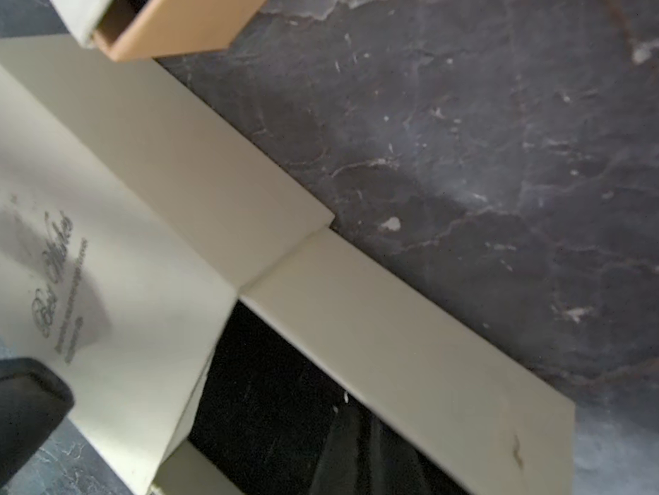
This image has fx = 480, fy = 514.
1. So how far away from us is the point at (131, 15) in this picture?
8.4cm.
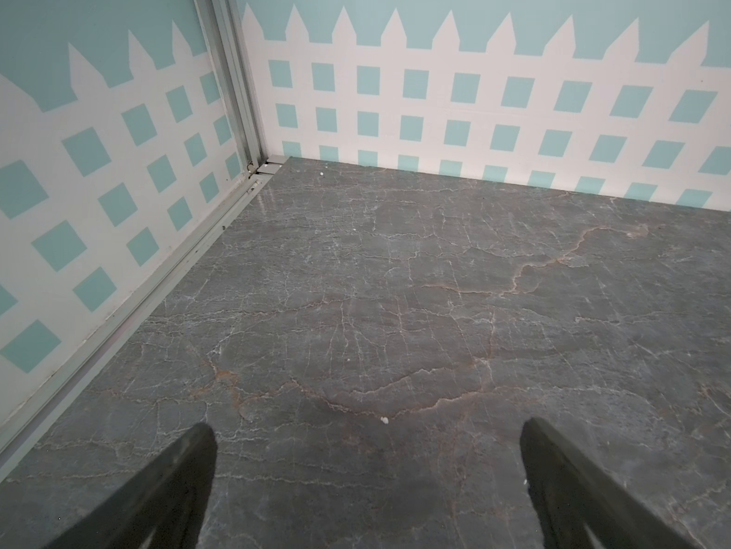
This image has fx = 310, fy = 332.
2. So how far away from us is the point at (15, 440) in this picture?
20.6cm.
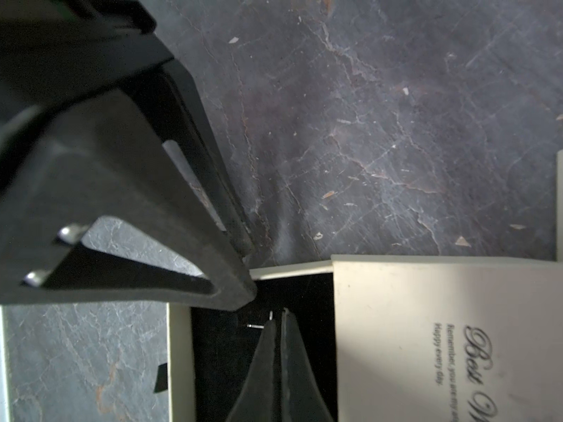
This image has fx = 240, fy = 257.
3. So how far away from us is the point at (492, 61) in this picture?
12.1cm.
